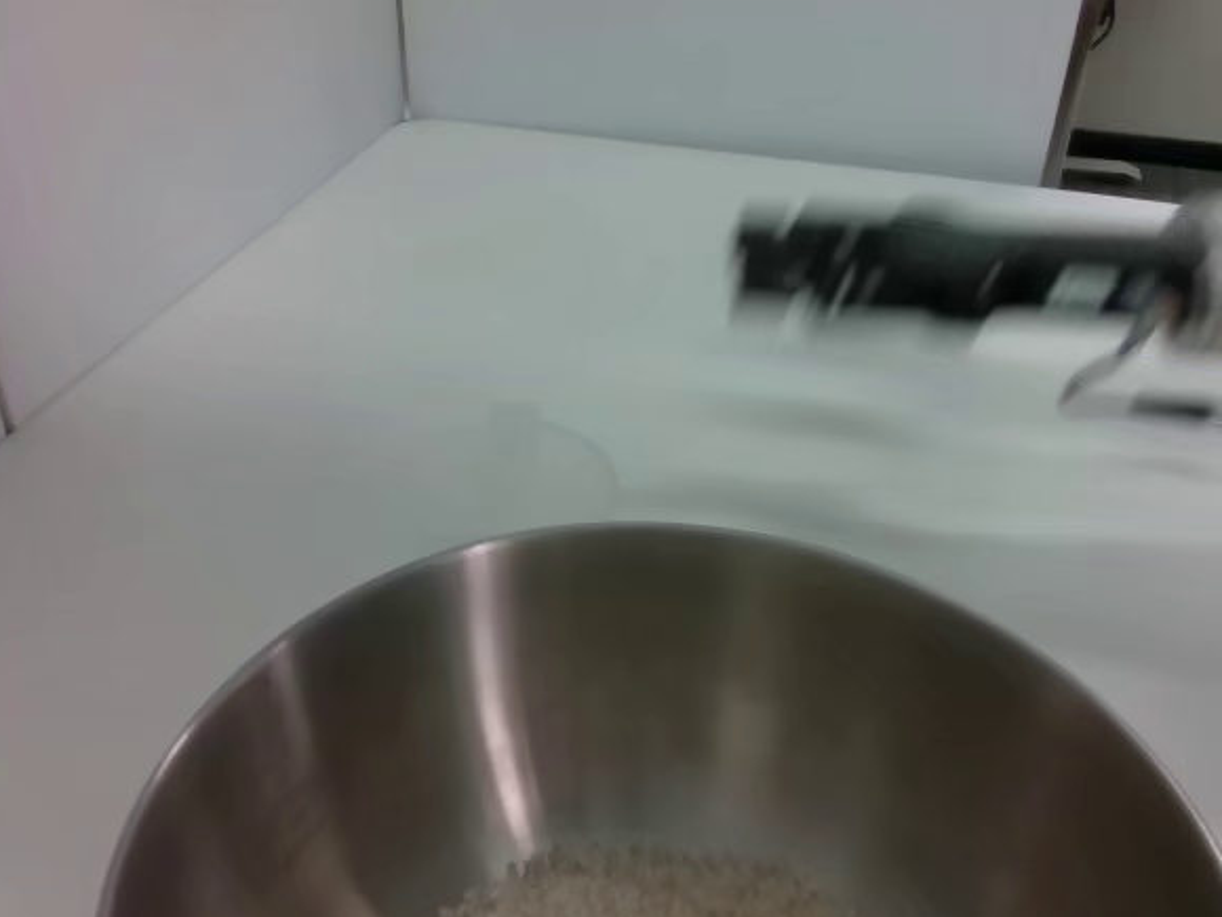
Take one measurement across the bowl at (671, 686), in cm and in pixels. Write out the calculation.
Physical span: about 21.0 cm
Edges: (175, 743), (1136, 743)
Span in the image = 1136 - 175 = 961 px
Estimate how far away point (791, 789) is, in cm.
35.1
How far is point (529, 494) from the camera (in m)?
0.505
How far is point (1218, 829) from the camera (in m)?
0.369
